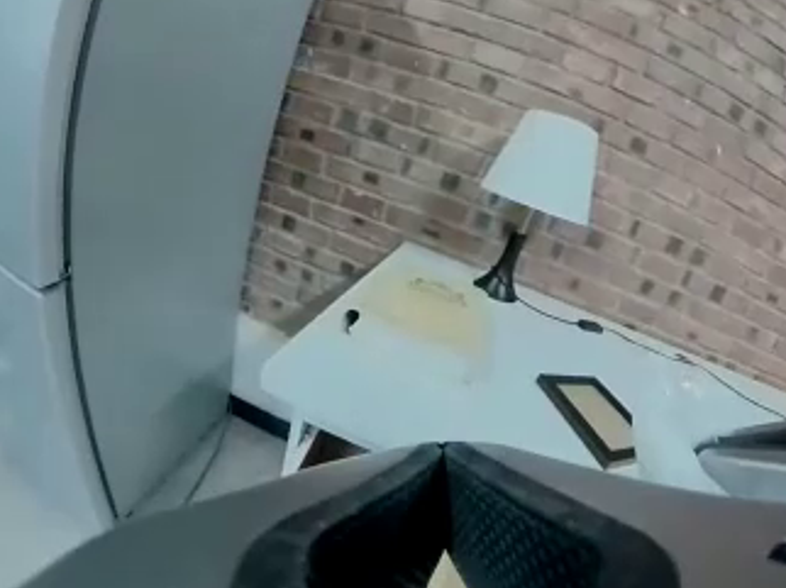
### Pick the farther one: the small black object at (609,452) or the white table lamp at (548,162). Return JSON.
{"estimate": "white table lamp"}

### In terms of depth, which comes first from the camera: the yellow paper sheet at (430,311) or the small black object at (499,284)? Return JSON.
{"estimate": "yellow paper sheet"}

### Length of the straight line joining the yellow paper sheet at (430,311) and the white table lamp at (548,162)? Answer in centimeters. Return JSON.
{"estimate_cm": 33.7}

